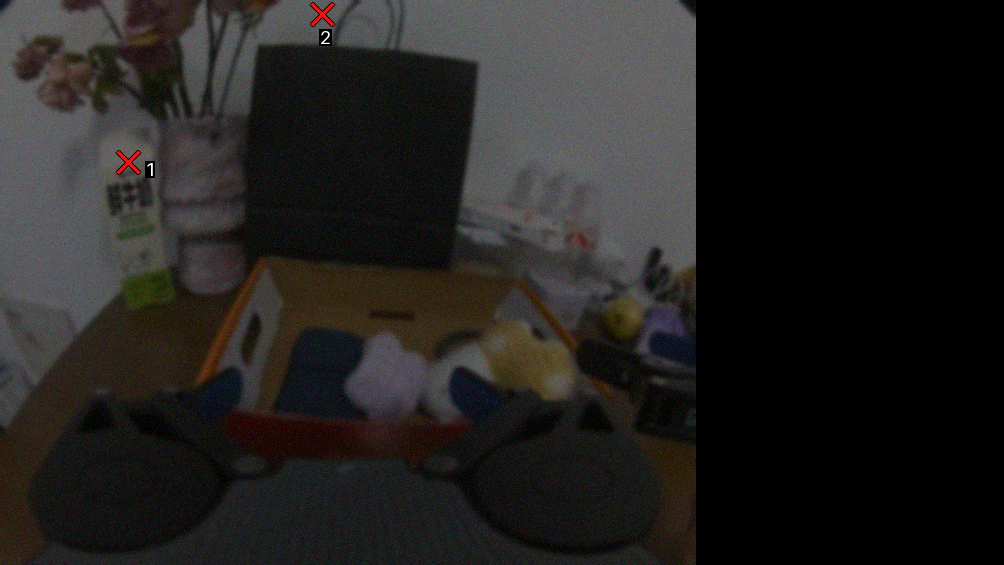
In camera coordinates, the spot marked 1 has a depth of 12 inches.
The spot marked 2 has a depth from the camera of 13 inches.
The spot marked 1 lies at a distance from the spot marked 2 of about 13 inches.
